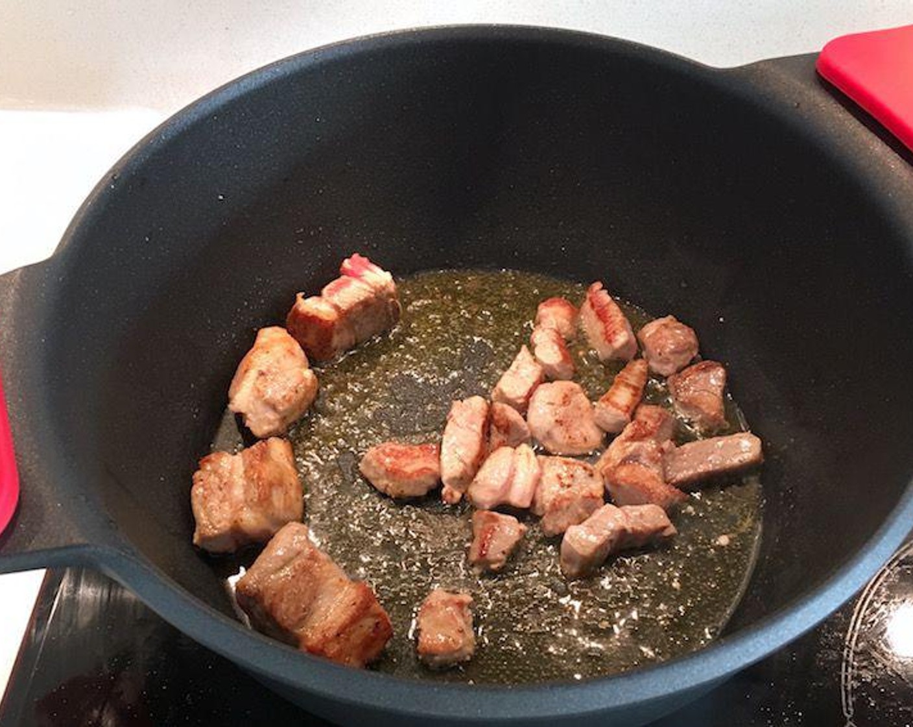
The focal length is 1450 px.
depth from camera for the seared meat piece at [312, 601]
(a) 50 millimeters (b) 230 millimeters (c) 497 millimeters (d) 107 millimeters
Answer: (c)
